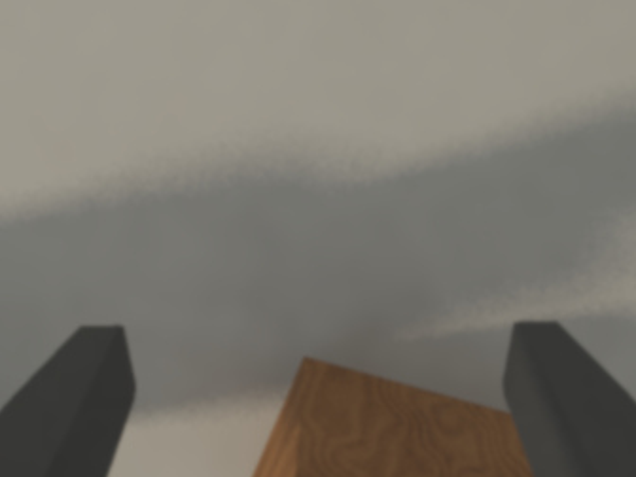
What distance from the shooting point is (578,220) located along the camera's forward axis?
127 mm

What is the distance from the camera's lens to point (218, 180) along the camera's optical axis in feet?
0.410

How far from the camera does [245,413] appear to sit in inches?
6.22

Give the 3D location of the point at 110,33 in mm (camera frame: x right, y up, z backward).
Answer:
(-37, 37, -111)

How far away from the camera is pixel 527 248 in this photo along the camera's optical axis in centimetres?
13.1

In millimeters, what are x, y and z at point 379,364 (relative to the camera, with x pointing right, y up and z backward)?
(15, -31, -148)

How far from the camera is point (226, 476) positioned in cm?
17.1

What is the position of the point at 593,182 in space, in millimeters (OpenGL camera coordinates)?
(55, 11, -123)

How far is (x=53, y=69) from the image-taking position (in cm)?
11.5

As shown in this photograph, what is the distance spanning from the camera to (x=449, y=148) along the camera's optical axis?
0.120 meters

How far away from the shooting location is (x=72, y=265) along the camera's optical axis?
0.136m

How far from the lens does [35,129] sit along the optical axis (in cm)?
12.1

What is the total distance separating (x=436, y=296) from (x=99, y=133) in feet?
0.260
